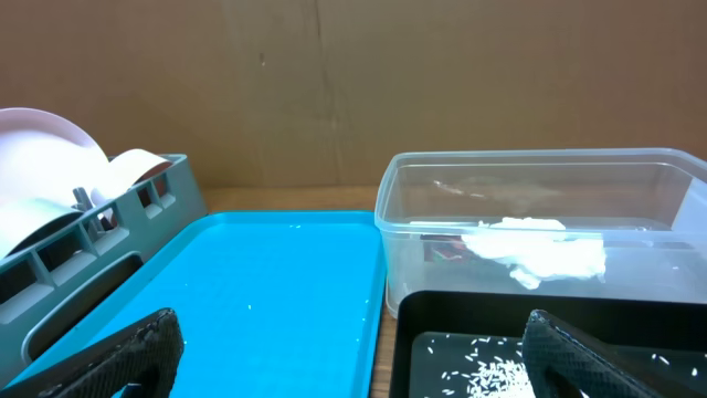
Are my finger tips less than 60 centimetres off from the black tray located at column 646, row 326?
yes

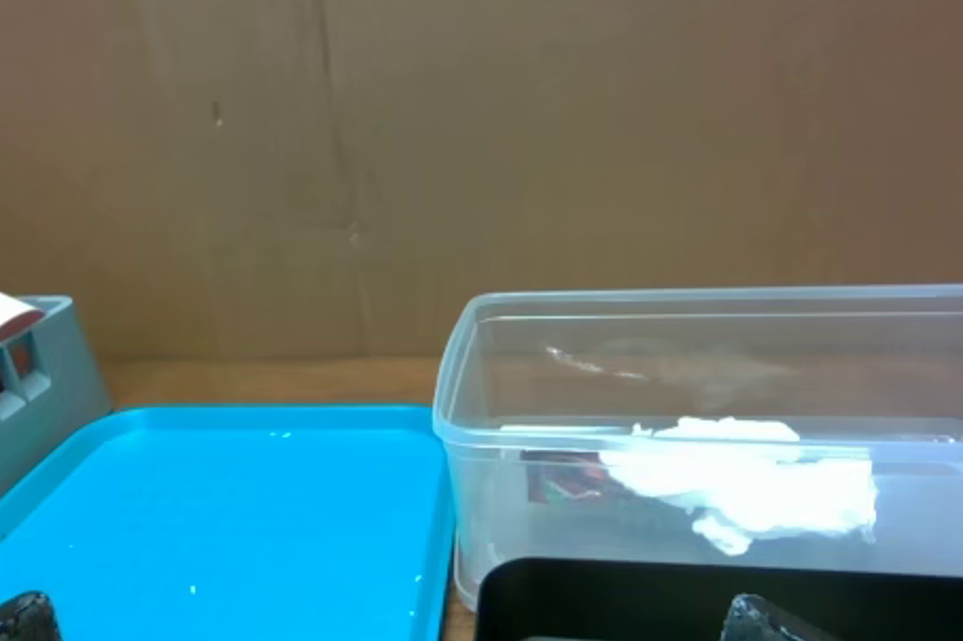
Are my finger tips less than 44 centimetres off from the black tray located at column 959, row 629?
yes

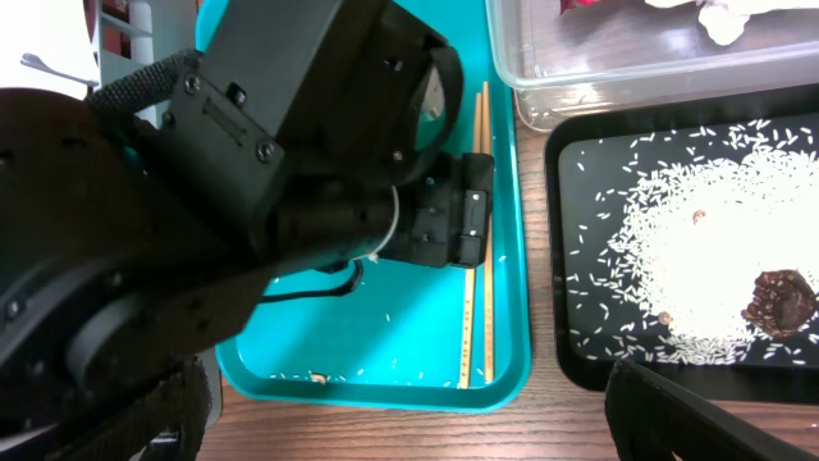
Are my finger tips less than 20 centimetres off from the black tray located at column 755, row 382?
no

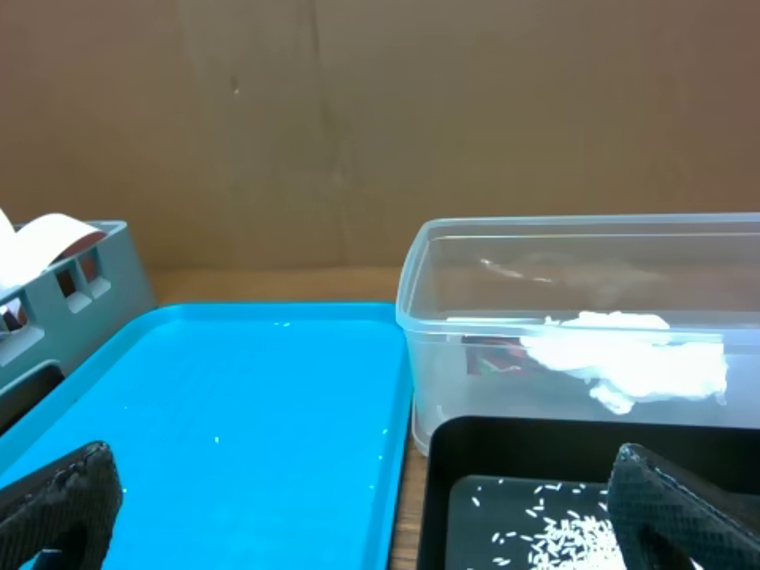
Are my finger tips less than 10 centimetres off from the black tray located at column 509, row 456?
no

